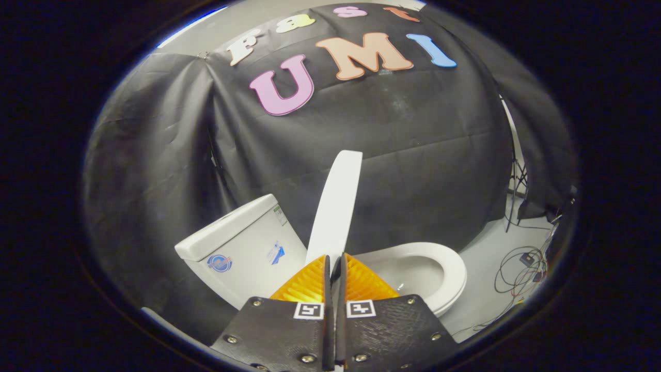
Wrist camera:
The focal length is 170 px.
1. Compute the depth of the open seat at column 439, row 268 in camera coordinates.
Roughly 34.1 cm from the viewpoint.
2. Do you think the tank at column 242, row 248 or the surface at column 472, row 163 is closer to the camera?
Closer: the tank at column 242, row 248
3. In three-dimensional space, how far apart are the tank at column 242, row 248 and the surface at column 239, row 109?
It's about 82.9 cm.
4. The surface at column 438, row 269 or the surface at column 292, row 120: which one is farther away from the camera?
the surface at column 292, row 120
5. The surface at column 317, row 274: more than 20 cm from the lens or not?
No.
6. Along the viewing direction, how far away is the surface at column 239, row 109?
Estimated at 70.8 cm.
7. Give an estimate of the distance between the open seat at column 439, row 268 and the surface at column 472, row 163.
Roughly 56.2 cm.
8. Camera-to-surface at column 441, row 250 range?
37.5 cm from the camera.
